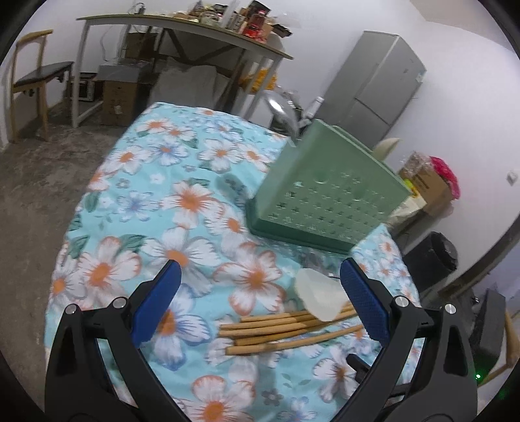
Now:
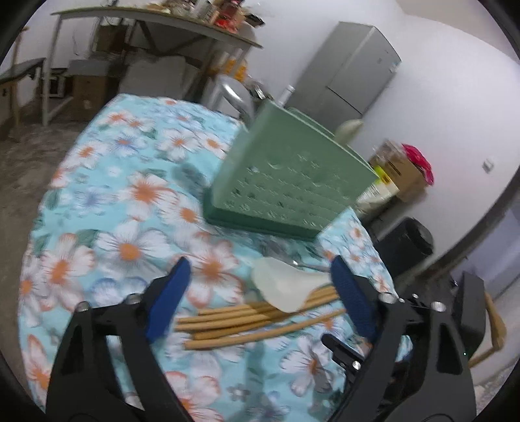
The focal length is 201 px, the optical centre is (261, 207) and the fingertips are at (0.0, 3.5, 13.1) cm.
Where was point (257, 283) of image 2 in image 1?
[299, 292]
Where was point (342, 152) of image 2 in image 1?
[381, 169]
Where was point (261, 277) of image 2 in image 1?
[301, 287]
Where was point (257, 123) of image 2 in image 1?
[306, 140]
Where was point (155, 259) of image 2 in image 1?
[202, 267]
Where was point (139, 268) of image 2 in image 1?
[186, 275]
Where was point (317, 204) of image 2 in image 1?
[354, 218]
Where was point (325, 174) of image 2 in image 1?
[364, 190]
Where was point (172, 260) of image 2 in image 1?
[218, 268]
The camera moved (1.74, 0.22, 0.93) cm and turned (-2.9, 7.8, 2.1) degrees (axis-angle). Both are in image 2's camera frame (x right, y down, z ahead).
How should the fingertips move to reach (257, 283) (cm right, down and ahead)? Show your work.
In image 1: (299, 292)
Lens distortion: too large to triangulate
Depth ≈ 16.6 cm
Right of the camera ≈ -0.3 cm
Down from the camera ≈ 6.6 cm
Offset = (right, down, depth) - fingertips = (-0.3, 6.6, 16.6) - (0.0, 3.5, 13.1) = (-0.3, 3.1, 3.5) cm
Between the fingers? no
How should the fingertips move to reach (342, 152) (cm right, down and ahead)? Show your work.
In image 1: (381, 169)
Lens distortion: too large to triangulate
Depth ≈ 19.1 cm
Right of the camera ≈ 8.4 cm
Down from the camera ≈ -5.7 cm
Offset = (right, down, depth) - fingertips = (8.4, -5.7, 19.1) - (0.0, 3.5, 13.1) = (8.4, -9.2, 6.0) cm
Between the fingers? no
